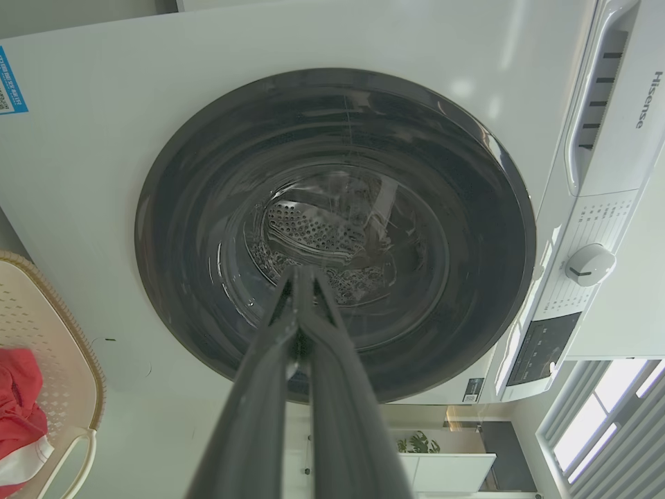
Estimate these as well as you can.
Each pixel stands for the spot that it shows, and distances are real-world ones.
Pixel (220, 336) and pixel (399, 44) sit about 43.3 centimetres from each other.
By my estimate, pixel (440, 184) is 37.7 centimetres from the camera.
Of pixel (399, 44) and pixel (615, 141), the shallower in depth is pixel (399, 44).
Relative to the camera, pixel (220, 336) sits at a depth of 49.3 centimetres.
For pixel (344, 149) versus pixel (578, 179), closer to the camera is pixel (344, 149).
